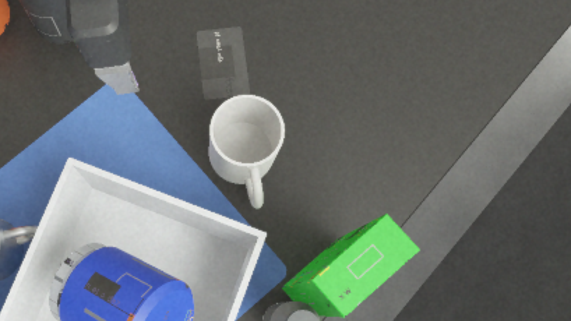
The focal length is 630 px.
Operator: Okay, the surface at [124, 304] versus the surface at [131, 218]: which one's closer to the camera?
a: the surface at [131, 218]
b: the surface at [124, 304]
Robot: b: the surface at [124, 304]
Operator: Is the surface at [517, 204] nearer to the camera than the surface at [250, 237], or the other way round?
a: the surface at [250, 237]
b: the surface at [517, 204]
Robot: a: the surface at [250, 237]
Operator: Report the point-to-point distance between the surface at [292, 217] and the surface at [384, 260].
a: 366mm
b: 202mm
Robot: b: 202mm
Operator: Guess how far the surface at [292, 217] is from the lens.
a: 713mm
b: 402mm
Robot: a: 713mm
